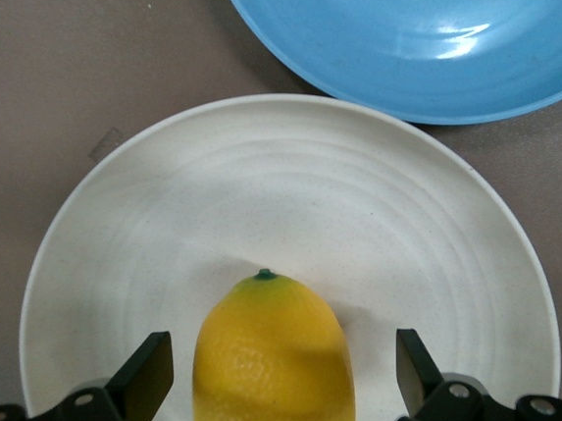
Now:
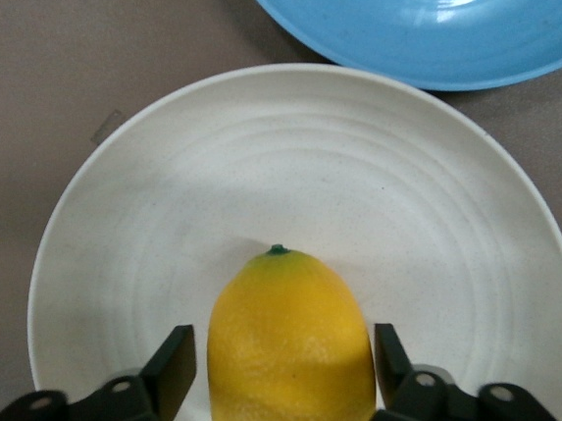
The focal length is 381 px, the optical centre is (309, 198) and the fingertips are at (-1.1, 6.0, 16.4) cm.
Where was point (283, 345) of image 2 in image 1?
[265, 371]
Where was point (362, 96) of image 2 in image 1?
[353, 126]
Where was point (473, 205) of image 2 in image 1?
[458, 234]
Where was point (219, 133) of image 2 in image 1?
[213, 156]
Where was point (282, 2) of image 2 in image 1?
[277, 32]
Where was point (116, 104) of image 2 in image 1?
[114, 122]
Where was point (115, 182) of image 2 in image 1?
[110, 200]
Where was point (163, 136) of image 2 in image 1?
[158, 158]
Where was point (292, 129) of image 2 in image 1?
[285, 153]
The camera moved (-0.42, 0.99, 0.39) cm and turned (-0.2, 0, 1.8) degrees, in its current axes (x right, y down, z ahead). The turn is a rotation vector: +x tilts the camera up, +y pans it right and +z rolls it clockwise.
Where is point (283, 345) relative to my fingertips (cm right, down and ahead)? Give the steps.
Match in image 1: (265, 371)
Lens distortion: small
Corrected for the turn = (265, 371) rotated by (0.2, 0, -1.8) degrees = (270, 371)
Parallax in y = 371 - 345 = 26 px
Pixels from centre = 371 - 198 = 173 px
Depth = (focal length * move down - pixels from centre * move ahead) / parallax = (381 * 0.99 - 173 * 0.39) / 26 = (377.19 - 67.47) / 26 = 309.72 / 26 = 11.9 cm
Right of the camera = (x - centre x) * depth / focal length = (283 - 309) * 11.9 / 381 = -0.8 cm
Down from the camera = (y - centre y) * depth / focal length = (345 - 198) * 11.9 / 381 = 4.6 cm
From the fingertips = (right, down, depth) - fingertips = (-0.8, 4.6, 11.9) - (-1.1, 6.0, 16.4) = (0.3, -1.4, -4.5) cm
Is that point where the fingertips would close? no
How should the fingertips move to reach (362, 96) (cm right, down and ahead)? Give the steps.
Match in image 1: (353, 126)
Lens distortion: small
Corrected for the turn = (353, 126) rotated by (0.2, 0, -1.8) degrees = (351, 123)
Parallax in y = 123 - 96 = 27 px
Pixels from centre = 123 - 198 = -75 px
Depth = (focal length * move down - pixels from centre * move ahead) / parallax = (381 * 0.99 - (-75) * 0.39) / 27 = (377.19 - (-29.25)) / 27 = 406.44 / 27 = 15.1 cm
Right of the camera = (x - centre x) * depth / focal length = (362 - 309) * 15.1 / 381 = 2.1 cm
Down from the camera = (y - centre y) * depth / focal length = (96 - 198) * 15.1 / 381 = -4.0 cm
From the fingertips = (right, down, depth) - fingertips = (2.1, -4.0, 15.1) - (-1.1, 6.0, 16.4) = (3.2, -10.0, -1.3) cm
Is that point where the fingertips would close? no
